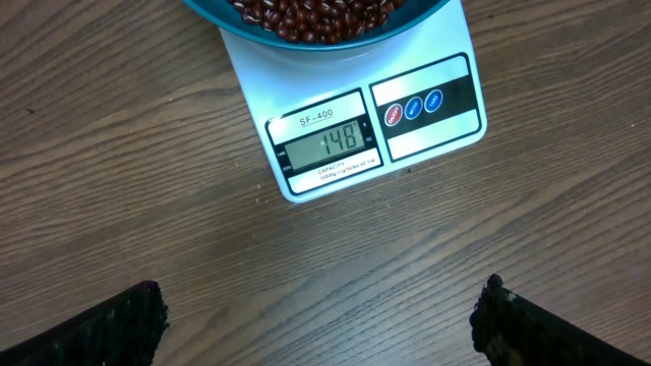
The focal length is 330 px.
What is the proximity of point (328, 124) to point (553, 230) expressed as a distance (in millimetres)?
200

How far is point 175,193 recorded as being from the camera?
0.246m

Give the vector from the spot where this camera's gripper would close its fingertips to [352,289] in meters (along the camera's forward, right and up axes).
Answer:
(0.168, 0.021, -0.050)

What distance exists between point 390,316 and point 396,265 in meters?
0.044

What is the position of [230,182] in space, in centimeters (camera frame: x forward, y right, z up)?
(24.6, -7.2, 0.1)

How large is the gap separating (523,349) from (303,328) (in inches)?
8.47

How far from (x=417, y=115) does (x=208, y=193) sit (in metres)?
0.162

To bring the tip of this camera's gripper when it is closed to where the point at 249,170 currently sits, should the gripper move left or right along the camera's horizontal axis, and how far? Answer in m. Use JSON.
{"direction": "left", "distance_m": 0.056}

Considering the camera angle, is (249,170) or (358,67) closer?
(358,67)

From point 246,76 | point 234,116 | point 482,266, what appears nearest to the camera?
point 246,76

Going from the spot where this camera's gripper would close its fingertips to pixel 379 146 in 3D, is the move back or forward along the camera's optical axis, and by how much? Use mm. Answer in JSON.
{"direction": "forward", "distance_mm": 134}

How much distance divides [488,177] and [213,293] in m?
0.233

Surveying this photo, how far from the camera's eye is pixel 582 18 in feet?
0.779

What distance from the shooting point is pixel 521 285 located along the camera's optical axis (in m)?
0.268

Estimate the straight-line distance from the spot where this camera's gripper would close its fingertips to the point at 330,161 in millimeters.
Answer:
143

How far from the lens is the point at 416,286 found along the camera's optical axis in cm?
26.5

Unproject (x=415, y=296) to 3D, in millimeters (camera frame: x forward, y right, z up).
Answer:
(266, 71, -91)

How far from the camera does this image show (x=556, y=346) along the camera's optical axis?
6.6 cm

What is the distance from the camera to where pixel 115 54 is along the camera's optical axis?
0.752 ft

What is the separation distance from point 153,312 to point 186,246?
0.173m

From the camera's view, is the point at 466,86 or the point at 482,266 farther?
the point at 482,266

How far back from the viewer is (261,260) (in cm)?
25.6

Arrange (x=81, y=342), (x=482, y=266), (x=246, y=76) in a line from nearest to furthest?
(x=81, y=342), (x=246, y=76), (x=482, y=266)

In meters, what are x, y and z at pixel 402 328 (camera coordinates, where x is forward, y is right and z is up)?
(0.270, 0.062, -0.119)

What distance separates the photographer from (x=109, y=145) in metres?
0.238

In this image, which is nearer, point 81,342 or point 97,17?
point 81,342

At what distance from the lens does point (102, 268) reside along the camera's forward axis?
252 millimetres
